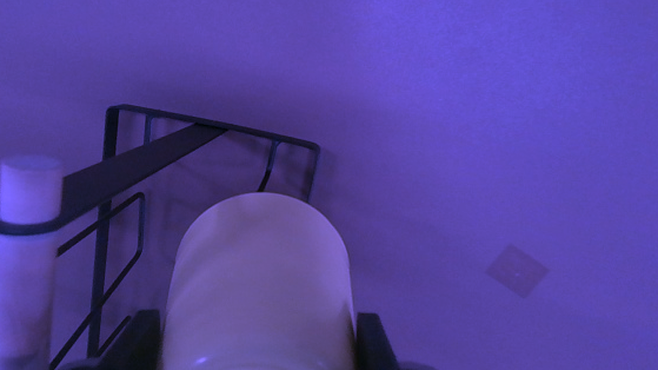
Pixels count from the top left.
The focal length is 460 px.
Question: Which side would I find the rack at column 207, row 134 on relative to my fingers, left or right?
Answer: left

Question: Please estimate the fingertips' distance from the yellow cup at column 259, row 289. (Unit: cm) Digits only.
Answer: 4.2

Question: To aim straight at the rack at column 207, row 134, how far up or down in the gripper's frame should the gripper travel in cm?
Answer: up 6.7

